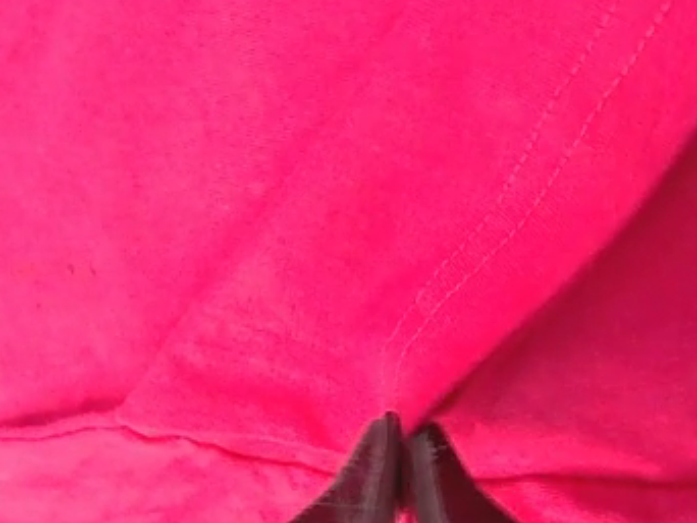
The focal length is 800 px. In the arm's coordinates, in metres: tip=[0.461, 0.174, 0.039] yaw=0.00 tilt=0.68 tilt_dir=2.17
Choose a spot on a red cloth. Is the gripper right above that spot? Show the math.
Red cloth: at (642, 165)
Going straight down, the gripper lands at: (428, 416)
Offset right in the picture ≈ 0.037 m
Offset up in the picture ≈ 0.051 m
Picture right, in the arm's axes = (cos(yaw), sin(yaw)) = (cos(0.00), sin(0.00)) = (1.000, 0.000)
Picture up, in the arm's axes = (-sin(yaw), cos(yaw)) = (0.000, 1.000)
Move = offset right × picture right + offset up × picture up = 0.037 × (1.000, 0.000) + 0.051 × (0.000, 1.000) = (0.037, 0.051) m
New position = tip + move = (0.461, 0.174) + (0.037, 0.051) = (0.498, 0.225) m
Length of the move = √(0.037² + 0.051²) = 0.063 m
Lined up (within 0.02 m)? 0.063 ≥ 0.02, so no
